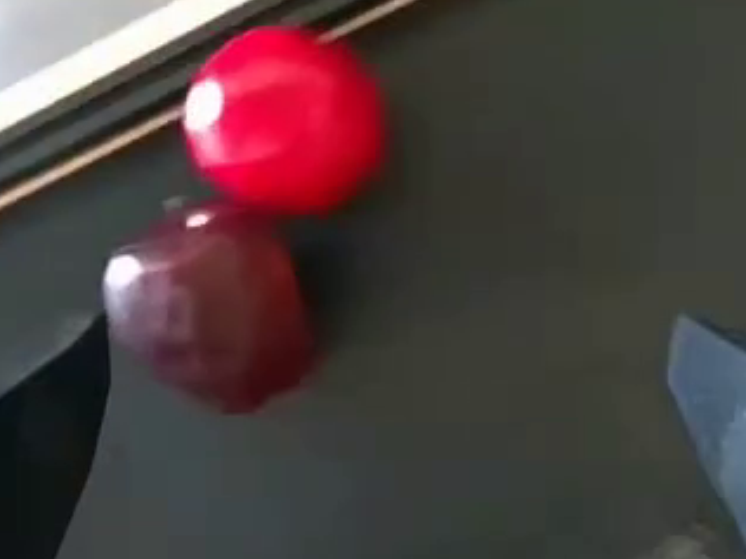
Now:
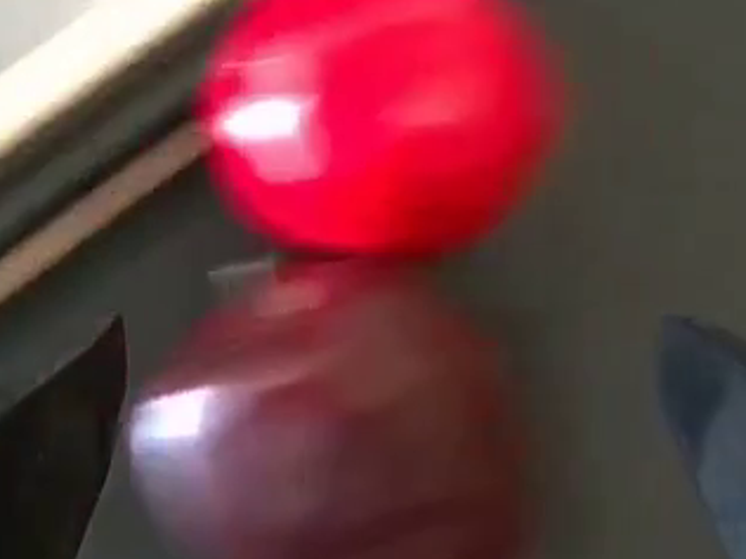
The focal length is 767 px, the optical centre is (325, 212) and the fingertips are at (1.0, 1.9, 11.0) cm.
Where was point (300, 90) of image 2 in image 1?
[213, 113]
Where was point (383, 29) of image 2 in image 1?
[256, 86]
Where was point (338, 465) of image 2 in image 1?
[202, 316]
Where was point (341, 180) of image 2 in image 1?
[230, 166]
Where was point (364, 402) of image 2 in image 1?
[203, 285]
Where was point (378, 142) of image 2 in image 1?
[250, 151]
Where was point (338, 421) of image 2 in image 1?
[201, 292]
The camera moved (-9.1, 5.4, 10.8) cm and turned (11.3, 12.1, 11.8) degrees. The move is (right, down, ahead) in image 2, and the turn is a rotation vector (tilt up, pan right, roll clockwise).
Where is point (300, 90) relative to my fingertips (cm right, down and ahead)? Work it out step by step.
Same point in image 1: (213, 113)
Lens distortion: small
Without the rotation = (213, 113) rotated by (-11.3, -12.1, -11.8) degrees = (38, 307)
Parallax in x = 38 − 300 = -262 px
Pixels from centre = 38 − 325 = -287 px
Depth = (focal length × move right − pixels from centre × move ahead) ÷ parallax = (767 × (-9.1) − (-287) × 10.8) ÷ (-262) = (-6979.7 − (-3099.6)) ÷ (-262) = -3880.1 ÷ (-262) = 14.8 cm
Right of the camera = (x − centre x) × depth ÷ focal length = (300 − 325) × 14.8 ÷ 767 = -0.5 cm
Down from the camera = (y − centre y) × depth ÷ focal length = (90 − 212) × 14.8 ÷ 767 = -2.4 cm
From the fingertips = (right, down, depth) − fingertips = (-0.5, -2.4, 14.8) − (1.0, 1.9, 11.0) = (-1.5, -4.3, 3.8) cm
Between the fingers? no
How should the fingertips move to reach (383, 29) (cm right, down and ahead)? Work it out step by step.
Same point in image 1: (256, 86)
Lens distortion: small
Without the rotation = (256, 86) rotated by (-11.3, -12.1, -11.8) degrees = (80, 270)
Parallax in x = 80 − 383 = -303 px
Pixels from centre = 80 − 325 = -245 px
Depth = (focal length × move right − pixels from centre × move ahead) ÷ parallax = (767 × (-9.1) − (-245) × 10.8) ÷ (-303) = (-6979.7 − (-2646)) ÷ (-303) = -4333.7 ÷ (-303) = 14.3 cm
Right of the camera = (x − centre x) × depth ÷ focal length = (383 − 325) × 14.3 ÷ 767 = 1.1 cm
Down from the camera = (y − centre y) × depth ÷ focal length = (29 − 212) × 14.3 ÷ 767 = -3.4 cm
From the fingertips = (right, down, depth) − fingertips = (1.1, -3.4, 14.3) − (1.0, 1.9, 11.0) = (0.1, -5.3, 3.3) cm
Between the fingers? no
